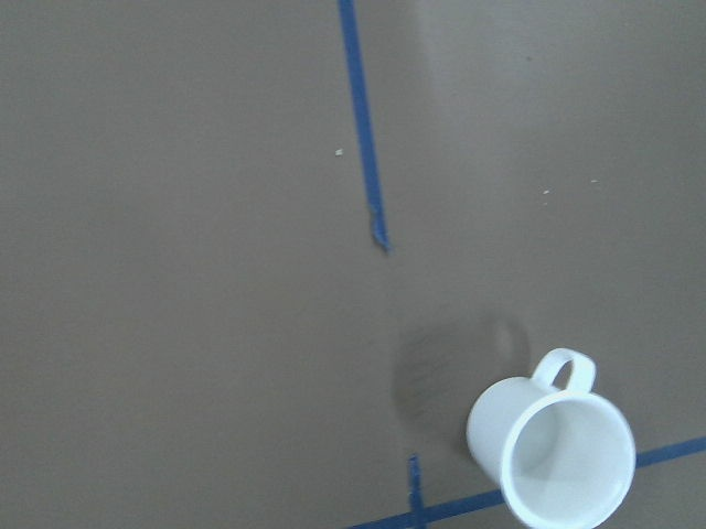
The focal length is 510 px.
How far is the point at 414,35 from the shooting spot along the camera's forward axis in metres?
0.347

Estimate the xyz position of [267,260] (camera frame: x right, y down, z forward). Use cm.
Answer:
(-5.6, -0.4, 33.3)

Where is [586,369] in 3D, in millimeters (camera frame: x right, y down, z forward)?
(158, 69, 348)

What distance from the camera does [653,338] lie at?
362 mm

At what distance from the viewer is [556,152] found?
35.5cm

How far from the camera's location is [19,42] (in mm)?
318

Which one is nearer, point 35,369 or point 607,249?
point 35,369

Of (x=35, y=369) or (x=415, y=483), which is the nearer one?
(x=35, y=369)

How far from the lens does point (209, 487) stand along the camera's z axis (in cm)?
31.9

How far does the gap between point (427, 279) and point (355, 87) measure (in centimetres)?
13.7

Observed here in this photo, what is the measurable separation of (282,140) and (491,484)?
0.272 m

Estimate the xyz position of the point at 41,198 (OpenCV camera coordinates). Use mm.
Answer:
(-193, -42, 316)

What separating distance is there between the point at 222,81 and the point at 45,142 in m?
0.116

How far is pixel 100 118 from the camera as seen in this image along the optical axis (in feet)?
1.059

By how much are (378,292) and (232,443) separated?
13.3 centimetres

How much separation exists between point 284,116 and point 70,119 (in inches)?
5.23

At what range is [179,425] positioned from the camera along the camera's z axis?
0.318m

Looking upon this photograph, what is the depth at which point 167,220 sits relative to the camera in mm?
324

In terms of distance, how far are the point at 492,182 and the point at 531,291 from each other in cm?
7.9

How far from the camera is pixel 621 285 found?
35.8 cm

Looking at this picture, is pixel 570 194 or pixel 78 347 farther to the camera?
pixel 570 194
